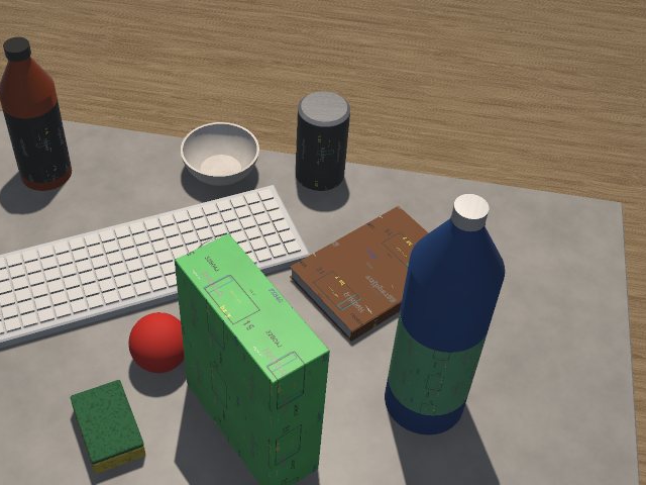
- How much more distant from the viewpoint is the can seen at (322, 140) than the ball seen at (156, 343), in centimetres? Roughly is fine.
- approx. 17 cm
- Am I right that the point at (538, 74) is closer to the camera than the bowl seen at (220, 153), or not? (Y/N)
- N
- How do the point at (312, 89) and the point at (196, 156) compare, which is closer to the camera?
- the point at (196, 156)
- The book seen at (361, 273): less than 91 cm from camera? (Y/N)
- N
